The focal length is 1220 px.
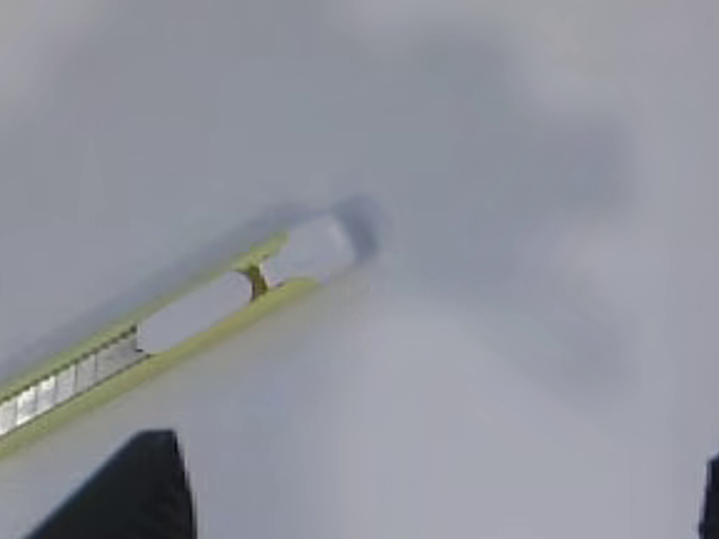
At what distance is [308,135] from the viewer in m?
0.292

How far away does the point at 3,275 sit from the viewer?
0.295 meters

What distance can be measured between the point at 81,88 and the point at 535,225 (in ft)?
0.371

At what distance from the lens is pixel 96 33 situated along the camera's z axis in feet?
0.975

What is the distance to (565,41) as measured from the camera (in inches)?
11.38

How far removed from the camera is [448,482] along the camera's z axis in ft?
0.938

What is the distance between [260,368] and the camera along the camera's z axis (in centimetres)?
29.0

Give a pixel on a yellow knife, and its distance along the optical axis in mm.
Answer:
(103, 365), 284 mm

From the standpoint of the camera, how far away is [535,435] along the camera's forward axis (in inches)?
11.22

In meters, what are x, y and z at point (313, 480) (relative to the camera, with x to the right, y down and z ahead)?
(-0.010, 0.049, 0.288)

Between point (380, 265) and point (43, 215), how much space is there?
0.080 m

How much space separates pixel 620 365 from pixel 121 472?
7.61 inches

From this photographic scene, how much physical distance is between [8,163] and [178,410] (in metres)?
0.071

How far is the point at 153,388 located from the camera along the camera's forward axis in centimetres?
29.1

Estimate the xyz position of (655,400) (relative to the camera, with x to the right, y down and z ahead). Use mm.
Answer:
(69, 31, 283)
